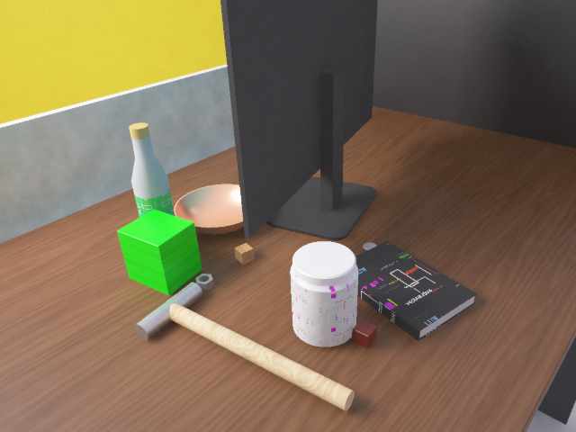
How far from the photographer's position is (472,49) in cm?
125.8

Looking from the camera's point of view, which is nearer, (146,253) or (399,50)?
(146,253)

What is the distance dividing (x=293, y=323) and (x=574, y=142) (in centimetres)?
93.7

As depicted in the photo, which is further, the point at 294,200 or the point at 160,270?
the point at 294,200

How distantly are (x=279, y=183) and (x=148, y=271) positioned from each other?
25.1 centimetres

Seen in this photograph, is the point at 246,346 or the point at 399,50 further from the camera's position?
the point at 399,50

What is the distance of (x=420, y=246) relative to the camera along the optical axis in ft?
2.77

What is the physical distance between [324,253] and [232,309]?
0.19 metres

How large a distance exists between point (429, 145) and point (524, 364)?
739 mm

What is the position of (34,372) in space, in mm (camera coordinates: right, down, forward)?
(-336, 207, 630)

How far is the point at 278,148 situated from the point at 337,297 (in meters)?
0.26

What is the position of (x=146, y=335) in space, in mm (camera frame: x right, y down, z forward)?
(-198, 166, 663)

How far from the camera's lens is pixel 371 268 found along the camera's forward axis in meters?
0.76

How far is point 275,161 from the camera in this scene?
28.92 inches

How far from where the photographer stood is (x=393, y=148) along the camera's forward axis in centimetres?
122.9

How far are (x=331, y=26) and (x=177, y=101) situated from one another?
0.49 metres

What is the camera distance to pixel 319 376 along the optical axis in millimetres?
572

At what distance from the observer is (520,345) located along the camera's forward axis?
0.64 m

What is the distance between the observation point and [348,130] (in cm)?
101.4

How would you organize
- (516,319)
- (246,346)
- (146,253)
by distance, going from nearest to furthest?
(246,346), (516,319), (146,253)

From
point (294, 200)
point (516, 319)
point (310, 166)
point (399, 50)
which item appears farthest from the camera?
point (399, 50)

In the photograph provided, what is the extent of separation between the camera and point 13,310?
741mm

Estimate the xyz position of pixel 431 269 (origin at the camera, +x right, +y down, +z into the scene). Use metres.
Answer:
(0.228, 0.085, 0.755)
